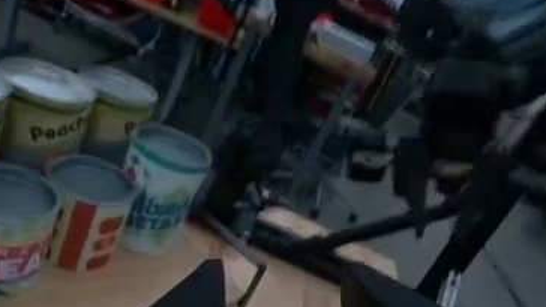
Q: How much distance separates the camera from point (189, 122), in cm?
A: About 351.3cm.
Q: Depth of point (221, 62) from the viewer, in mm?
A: About 3578mm.
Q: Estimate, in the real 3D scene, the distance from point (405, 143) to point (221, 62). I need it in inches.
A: About 128.0in.
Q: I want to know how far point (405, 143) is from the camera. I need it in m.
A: About 0.430m.
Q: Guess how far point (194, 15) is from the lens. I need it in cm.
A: About 316.7cm.
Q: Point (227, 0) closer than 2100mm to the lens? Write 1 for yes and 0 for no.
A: 0
